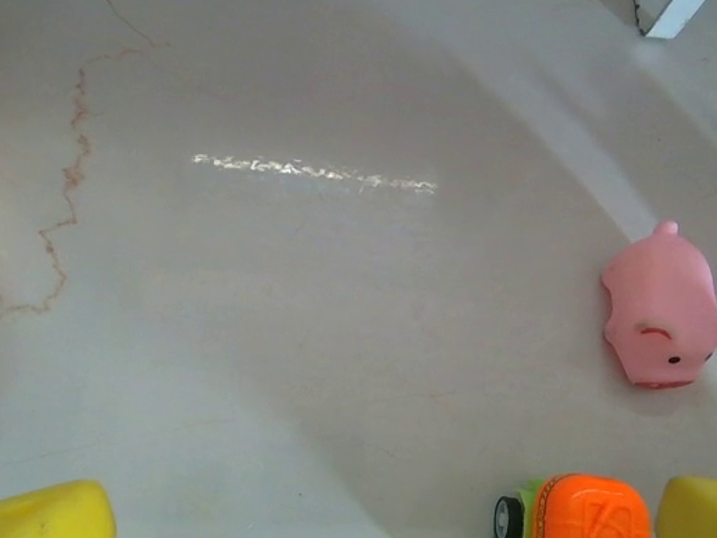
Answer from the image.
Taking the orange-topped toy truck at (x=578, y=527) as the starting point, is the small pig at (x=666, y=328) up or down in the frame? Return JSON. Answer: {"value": "up"}
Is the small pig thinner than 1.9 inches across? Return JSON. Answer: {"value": true}
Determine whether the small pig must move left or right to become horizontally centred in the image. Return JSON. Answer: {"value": "left"}
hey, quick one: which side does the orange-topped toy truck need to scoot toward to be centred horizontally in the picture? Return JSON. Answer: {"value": "left"}
